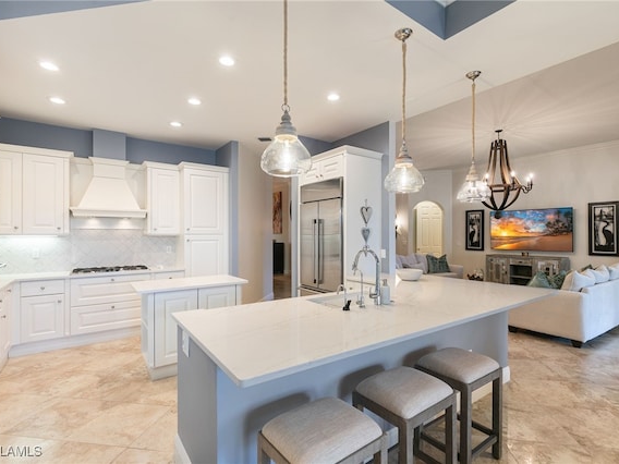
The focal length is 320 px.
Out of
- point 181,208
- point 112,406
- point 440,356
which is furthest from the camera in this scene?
point 181,208

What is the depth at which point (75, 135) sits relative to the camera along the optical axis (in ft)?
14.3

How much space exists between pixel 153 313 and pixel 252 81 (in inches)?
89.8

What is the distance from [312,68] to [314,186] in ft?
5.50

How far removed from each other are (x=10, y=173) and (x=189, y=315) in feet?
11.4

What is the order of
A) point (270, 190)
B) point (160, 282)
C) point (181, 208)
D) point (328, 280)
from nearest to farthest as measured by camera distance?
point (160, 282), point (328, 280), point (181, 208), point (270, 190)

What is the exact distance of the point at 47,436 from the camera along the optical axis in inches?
87.1

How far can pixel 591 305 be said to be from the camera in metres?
3.79

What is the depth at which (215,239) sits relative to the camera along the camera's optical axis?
15.9 feet

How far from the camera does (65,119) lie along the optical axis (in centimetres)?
397

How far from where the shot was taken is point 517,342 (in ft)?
13.2

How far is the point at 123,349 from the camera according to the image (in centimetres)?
383

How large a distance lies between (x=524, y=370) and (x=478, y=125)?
338 cm

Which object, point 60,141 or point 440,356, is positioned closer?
point 440,356

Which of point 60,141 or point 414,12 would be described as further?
point 60,141

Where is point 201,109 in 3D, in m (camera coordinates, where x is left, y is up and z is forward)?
(1.22, 1.38, 3.62)

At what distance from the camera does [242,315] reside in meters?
1.84

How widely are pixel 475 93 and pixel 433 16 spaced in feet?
4.22

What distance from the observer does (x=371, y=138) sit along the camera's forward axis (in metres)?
4.15

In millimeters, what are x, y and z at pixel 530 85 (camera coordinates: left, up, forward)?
(-2376, 1577, 3394)

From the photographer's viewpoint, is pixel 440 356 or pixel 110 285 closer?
pixel 440 356

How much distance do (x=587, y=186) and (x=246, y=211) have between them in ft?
21.2

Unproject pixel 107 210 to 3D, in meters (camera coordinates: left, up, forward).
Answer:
(2.66, 0.28, 4.26)
